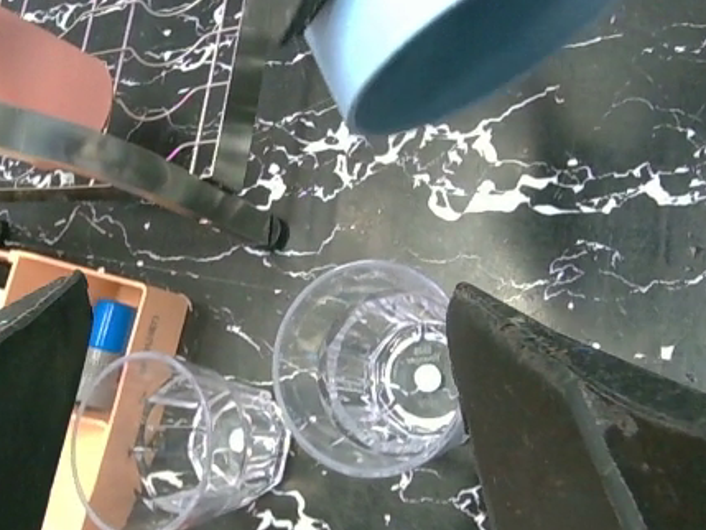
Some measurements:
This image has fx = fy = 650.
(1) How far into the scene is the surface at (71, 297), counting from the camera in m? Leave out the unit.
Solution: 0.131
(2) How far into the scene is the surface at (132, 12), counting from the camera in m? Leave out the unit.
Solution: 0.493
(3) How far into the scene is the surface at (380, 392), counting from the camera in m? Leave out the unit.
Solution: 0.342
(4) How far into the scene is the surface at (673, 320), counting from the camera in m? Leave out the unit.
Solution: 0.303
